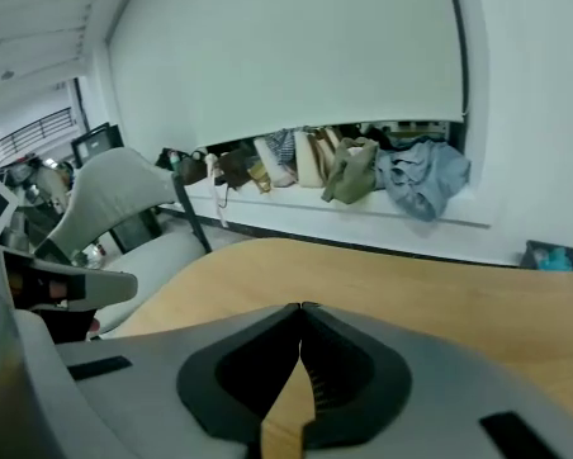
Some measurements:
**Question:** Of the spot at pixel (186,136) and the spot at pixel (393,162), which has the smaller depth?
A: the spot at pixel (186,136)
B: the spot at pixel (393,162)
**Answer:** B

**Question:** depth check: the spot at pixel (384,109) vs the spot at pixel (437,323), which is farther
A: the spot at pixel (437,323)
B: the spot at pixel (384,109)
**Answer:** B

**Question:** Say which is more distant from the camera: the spot at pixel (378,231) or the spot at pixel (453,298).
A: the spot at pixel (453,298)
B: the spot at pixel (378,231)
**Answer:** B

**Question:** What is the direct line distance between the spot at pixel (393,162) and the spot at pixel (186,136)?
A: 246.3 centimetres
B: 156.1 centimetres
C: 388.9 centimetres
D: 98.9 centimetres
**Answer:** B

**Question:** How far is it from the spot at pixel (437,323) over to the spot at pixel (453,298)?
A: 8.2 centimetres
B: 3.1 centimetres
C: 5.0 centimetres
**Answer:** C

**Question:** Say the depth of the spot at pixel (397,156).
A: 17.1 centimetres
B: 8.5 centimetres
C: 68.3 centimetres
D: 34.1 centimetres
**Answer:** C

